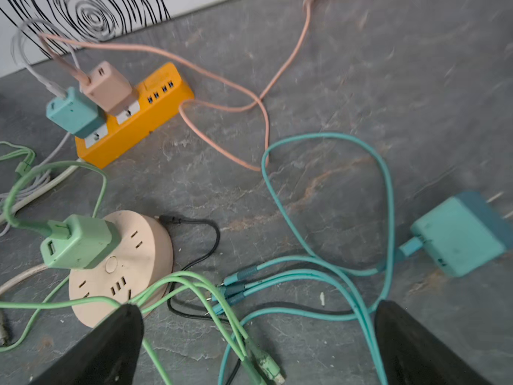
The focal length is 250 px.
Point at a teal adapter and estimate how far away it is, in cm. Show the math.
Position in the image: (75, 113)
Endpoints: (64, 129), (88, 98)
Apparent size = √((88 - 64)² + (129 - 98)²) = 39 px
True size ≈ 4.6 cm
Depth = focal length × true size / apparent size = 250 × 4.6 / 39 = 29.5 cm
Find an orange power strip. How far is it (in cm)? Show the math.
Position in the image: (164, 90)
Endpoints: (80, 157), (182, 79)
Apparent size = √((182 - 80)² + (157 - 79)²) = 128 px
True size ≈ 15.6 cm
Depth = focal length × true size / apparent size = 250 × 15.6 / 128 = 30.5 cm
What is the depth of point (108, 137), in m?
0.309
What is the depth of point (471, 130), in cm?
21.3
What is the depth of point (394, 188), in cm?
21.5
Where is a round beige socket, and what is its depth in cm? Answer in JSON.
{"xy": [139, 261], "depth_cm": 23.2}
